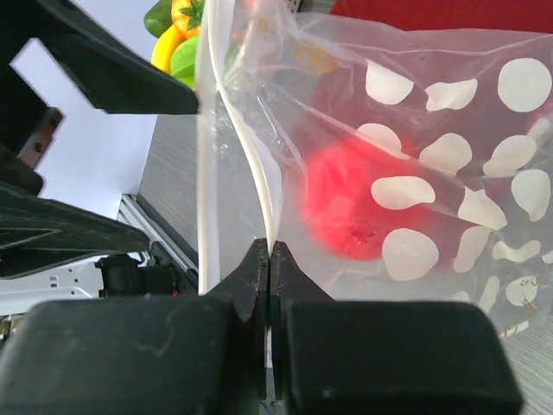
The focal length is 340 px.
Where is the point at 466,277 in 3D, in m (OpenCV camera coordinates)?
(0.164, 0.062, 0.293)

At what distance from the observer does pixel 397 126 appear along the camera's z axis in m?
0.304

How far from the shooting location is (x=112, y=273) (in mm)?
530

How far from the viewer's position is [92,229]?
146 mm

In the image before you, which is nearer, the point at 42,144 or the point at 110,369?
the point at 110,369

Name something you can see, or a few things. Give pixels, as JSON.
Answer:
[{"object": "white zipper strip", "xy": [260, 173]}]

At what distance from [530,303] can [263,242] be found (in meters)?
0.252

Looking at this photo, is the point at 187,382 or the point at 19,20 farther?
the point at 19,20

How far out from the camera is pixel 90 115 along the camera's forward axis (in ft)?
2.317

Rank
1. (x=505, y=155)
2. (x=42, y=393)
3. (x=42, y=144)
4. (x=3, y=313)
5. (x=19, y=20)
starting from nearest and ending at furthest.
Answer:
(x=42, y=393)
(x=19, y=20)
(x=42, y=144)
(x=505, y=155)
(x=3, y=313)

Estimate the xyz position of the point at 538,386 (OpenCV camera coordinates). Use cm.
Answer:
(20.2, 13.9, 26.0)

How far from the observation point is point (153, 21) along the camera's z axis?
0.490 meters

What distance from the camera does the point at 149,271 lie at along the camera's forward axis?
1.953 ft

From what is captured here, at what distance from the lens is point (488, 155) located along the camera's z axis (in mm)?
278

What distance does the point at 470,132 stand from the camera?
281mm

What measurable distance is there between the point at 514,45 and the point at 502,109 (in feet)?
0.156

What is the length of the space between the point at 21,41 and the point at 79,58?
0.085 feet

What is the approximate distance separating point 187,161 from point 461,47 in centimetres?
48.0
